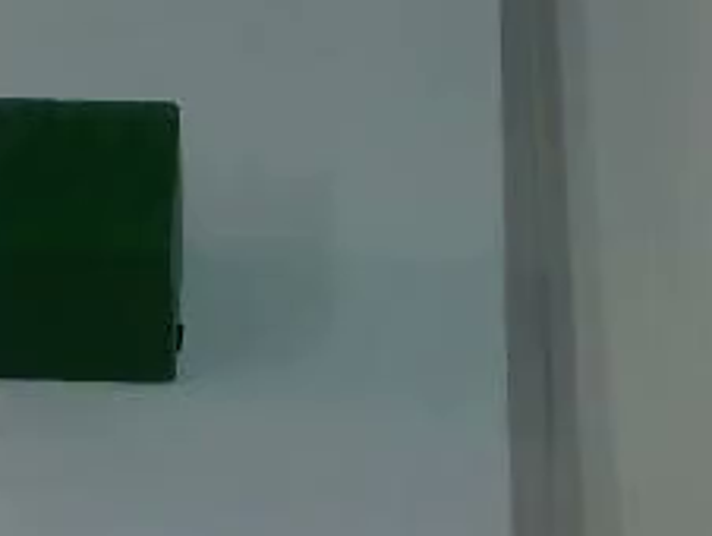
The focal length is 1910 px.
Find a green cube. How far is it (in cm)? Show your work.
Position in the image: (70, 209)
Opposite edges: (70, 102), (70, 379)
Apparent size = 379 - 102 = 277 px
True size ≈ 6.7 cm
Depth = focal length · true size / apparent size = 1910 · 6.7 / 277 = 46.2 cm
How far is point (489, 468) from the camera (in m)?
0.449
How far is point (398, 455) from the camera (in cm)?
45.3
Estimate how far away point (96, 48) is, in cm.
54.6
